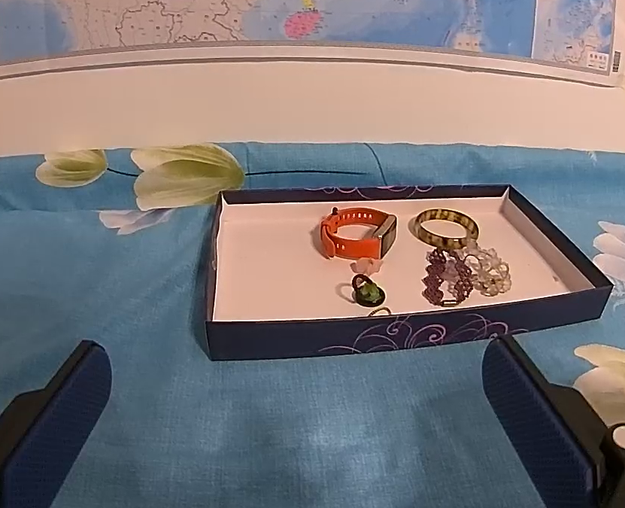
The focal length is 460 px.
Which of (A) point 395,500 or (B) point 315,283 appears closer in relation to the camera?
(A) point 395,500

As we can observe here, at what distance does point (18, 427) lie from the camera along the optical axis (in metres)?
0.07

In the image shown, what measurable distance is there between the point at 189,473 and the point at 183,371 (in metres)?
0.07

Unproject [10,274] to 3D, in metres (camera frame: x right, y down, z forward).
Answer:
(-0.253, 0.023, 0.331)

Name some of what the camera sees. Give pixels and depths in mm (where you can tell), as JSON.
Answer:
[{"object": "watch", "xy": [357, 232]}, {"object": "box", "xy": [404, 330], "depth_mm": 285}]

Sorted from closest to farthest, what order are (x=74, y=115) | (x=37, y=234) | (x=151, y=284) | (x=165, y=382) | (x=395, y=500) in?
(x=395, y=500) → (x=165, y=382) → (x=151, y=284) → (x=37, y=234) → (x=74, y=115)

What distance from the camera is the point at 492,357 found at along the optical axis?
0.10 meters

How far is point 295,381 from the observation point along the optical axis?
269 mm

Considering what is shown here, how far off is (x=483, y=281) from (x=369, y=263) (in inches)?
3.73

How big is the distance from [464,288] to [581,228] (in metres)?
0.20

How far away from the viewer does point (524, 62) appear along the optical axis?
0.48 meters

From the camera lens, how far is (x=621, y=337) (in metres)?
0.29

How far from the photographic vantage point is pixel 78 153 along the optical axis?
1.527 feet

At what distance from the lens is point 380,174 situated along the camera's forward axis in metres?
0.50

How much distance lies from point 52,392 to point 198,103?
17.15 inches

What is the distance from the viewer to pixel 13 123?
0.45 metres

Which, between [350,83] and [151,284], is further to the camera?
[350,83]

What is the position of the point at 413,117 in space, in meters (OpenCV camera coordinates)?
(0.116, -0.154, 0.502)
